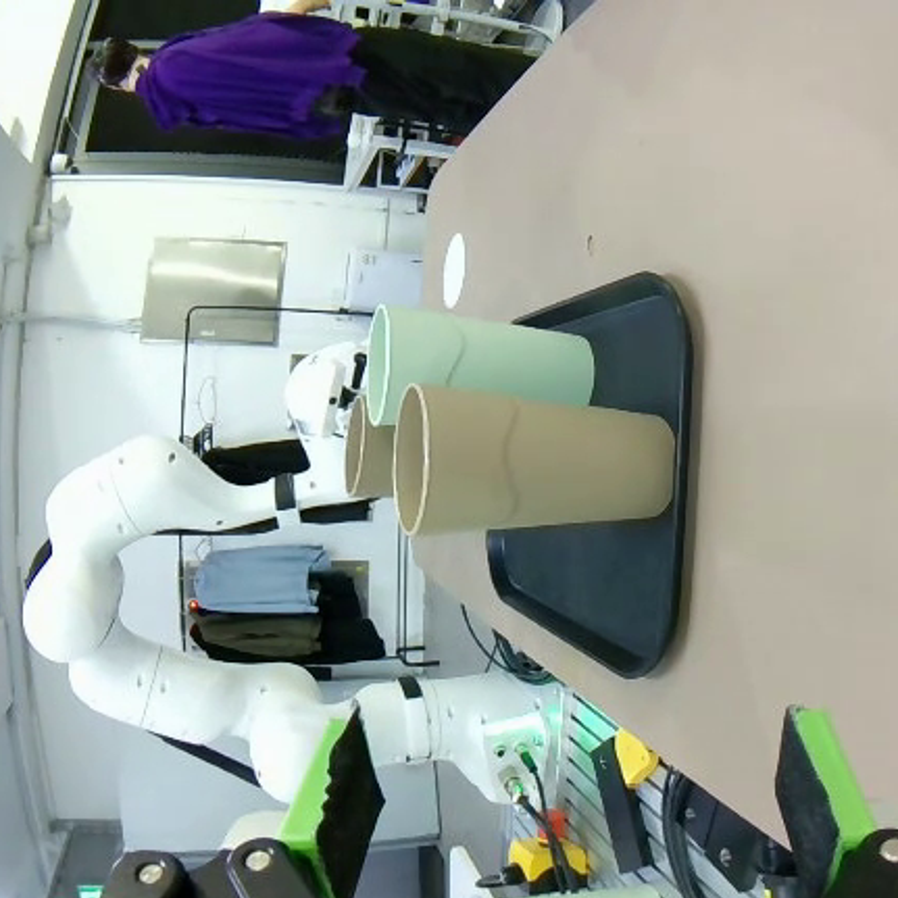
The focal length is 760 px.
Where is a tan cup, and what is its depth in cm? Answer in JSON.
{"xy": [484, 459], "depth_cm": 39.1}
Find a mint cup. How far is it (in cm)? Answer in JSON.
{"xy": [419, 348], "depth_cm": 48.6}
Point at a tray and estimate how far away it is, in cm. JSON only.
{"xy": [601, 584], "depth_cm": 54.4}
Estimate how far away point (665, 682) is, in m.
0.469
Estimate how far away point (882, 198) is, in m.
0.296
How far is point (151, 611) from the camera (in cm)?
383.8
